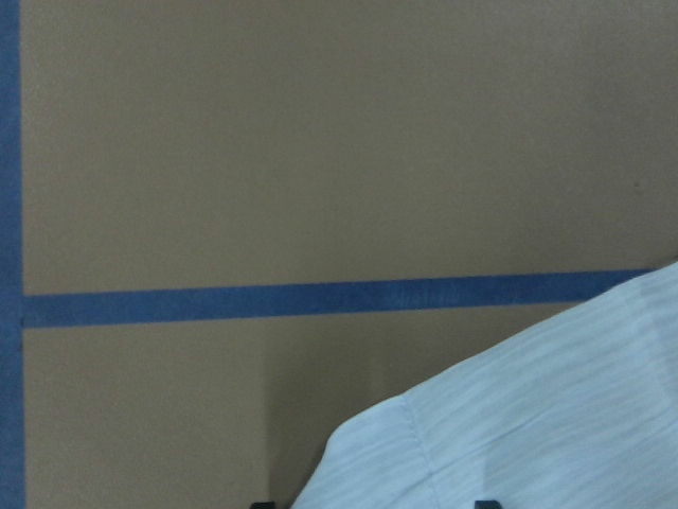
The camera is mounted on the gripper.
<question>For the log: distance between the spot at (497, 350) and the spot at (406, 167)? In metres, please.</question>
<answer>0.067 m</answer>
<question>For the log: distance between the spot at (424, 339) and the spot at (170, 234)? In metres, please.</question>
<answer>0.088 m</answer>
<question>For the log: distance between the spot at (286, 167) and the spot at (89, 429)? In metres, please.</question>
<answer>0.102 m</answer>
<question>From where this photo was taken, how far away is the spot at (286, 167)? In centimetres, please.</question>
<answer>16.0 cm</answer>
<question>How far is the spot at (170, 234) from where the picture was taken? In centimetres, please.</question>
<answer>15.6 cm</answer>
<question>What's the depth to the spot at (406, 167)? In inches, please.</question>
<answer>6.4 in</answer>
